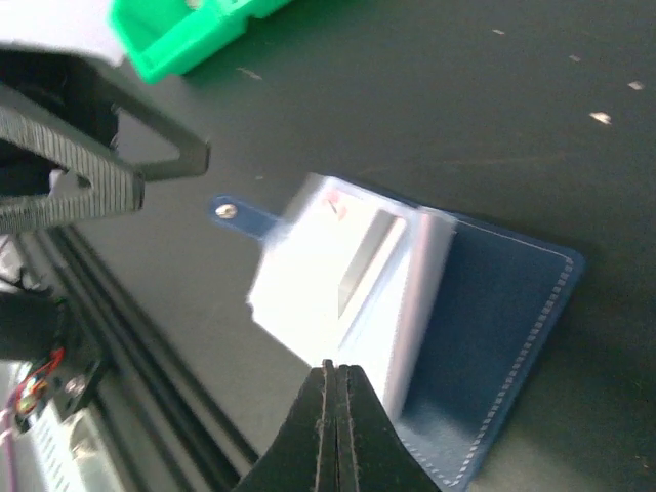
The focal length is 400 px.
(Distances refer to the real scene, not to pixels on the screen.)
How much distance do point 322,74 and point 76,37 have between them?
18.87 inches

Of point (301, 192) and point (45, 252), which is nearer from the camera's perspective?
point (301, 192)

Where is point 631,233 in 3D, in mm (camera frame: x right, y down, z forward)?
(121, -6, 155)

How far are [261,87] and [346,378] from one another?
304 mm

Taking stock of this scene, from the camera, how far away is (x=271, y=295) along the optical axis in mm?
234

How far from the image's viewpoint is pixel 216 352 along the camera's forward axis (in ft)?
0.879

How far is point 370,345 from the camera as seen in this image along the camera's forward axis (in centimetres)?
19.2

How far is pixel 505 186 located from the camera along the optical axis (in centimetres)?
19.0

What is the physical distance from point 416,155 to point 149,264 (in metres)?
0.250

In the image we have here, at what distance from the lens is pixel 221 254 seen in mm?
296

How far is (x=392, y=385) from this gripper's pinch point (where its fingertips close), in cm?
8.0

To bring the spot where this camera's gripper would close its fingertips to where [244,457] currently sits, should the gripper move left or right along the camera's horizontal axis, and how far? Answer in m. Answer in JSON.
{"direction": "left", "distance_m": 0.048}

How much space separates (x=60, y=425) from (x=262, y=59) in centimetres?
36.0

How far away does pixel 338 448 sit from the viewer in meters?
0.061

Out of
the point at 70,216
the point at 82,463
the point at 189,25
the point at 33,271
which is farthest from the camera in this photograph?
the point at 33,271

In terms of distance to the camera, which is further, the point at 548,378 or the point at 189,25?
the point at 189,25

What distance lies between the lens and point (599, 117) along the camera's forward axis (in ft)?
0.575

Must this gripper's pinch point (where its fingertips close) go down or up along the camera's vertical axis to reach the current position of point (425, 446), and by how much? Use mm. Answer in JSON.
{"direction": "down", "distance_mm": 53}

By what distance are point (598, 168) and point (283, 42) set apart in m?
0.264

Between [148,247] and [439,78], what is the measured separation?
10.92 inches

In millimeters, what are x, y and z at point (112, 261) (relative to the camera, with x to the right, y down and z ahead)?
(-208, 14, 391)

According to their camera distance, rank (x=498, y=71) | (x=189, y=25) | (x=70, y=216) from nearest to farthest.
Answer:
1. (x=70, y=216)
2. (x=498, y=71)
3. (x=189, y=25)

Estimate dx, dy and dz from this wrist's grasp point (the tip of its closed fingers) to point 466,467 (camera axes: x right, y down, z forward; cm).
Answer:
(5.5, 5.6, 6.6)

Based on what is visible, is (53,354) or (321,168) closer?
(321,168)

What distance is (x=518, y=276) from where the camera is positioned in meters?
0.174

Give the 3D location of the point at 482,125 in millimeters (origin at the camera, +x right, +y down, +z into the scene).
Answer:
(82, -63, 207)

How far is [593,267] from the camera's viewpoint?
0.159 m
